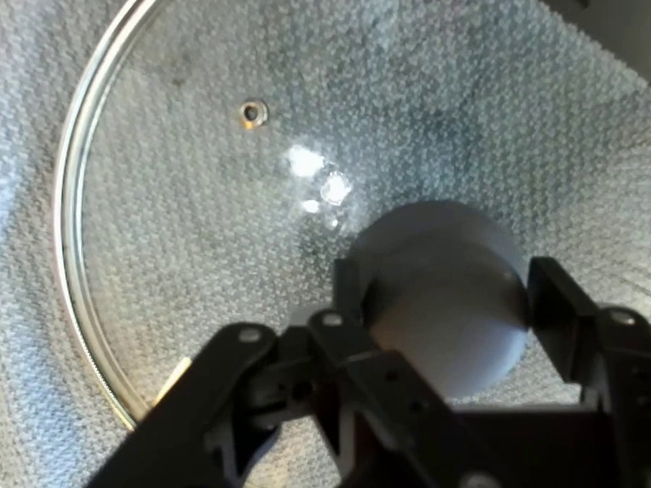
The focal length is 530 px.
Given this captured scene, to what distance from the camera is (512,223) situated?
206mm

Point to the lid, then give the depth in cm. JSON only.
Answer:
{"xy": [391, 138], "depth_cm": 19.5}

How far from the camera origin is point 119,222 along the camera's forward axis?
205mm

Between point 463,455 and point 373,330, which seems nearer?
point 463,455

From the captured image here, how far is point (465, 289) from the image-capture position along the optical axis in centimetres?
15.0

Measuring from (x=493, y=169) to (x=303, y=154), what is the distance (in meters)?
0.072

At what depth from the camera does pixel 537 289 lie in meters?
0.158

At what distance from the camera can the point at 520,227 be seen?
206mm

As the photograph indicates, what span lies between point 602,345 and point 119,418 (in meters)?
0.187

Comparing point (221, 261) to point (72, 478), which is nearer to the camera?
point (221, 261)

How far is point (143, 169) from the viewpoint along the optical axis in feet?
0.652

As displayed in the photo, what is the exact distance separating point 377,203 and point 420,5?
0.071 metres

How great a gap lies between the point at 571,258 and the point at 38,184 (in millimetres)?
207

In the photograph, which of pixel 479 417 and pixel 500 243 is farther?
pixel 500 243

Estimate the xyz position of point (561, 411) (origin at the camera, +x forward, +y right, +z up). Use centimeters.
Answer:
(9.5, 4.3, -3.1)

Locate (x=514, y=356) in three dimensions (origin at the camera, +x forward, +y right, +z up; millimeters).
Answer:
(155, 56, -33)

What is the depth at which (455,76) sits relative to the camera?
0.618ft

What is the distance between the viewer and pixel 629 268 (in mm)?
210
